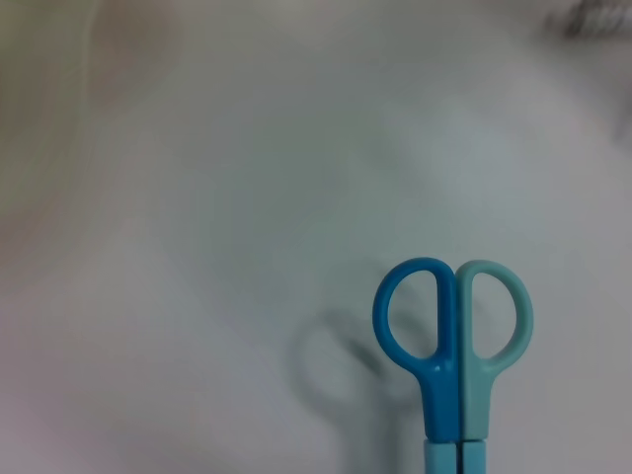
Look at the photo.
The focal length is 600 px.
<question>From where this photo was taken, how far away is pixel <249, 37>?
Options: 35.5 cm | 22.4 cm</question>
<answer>22.4 cm</answer>
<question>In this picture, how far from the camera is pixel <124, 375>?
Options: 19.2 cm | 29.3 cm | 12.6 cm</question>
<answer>19.2 cm</answer>
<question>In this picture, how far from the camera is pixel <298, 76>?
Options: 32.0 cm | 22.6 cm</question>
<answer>22.6 cm</answer>
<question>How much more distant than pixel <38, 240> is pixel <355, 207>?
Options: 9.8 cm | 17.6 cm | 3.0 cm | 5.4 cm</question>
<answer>3.0 cm</answer>
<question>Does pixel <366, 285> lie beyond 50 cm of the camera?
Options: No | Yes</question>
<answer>No</answer>
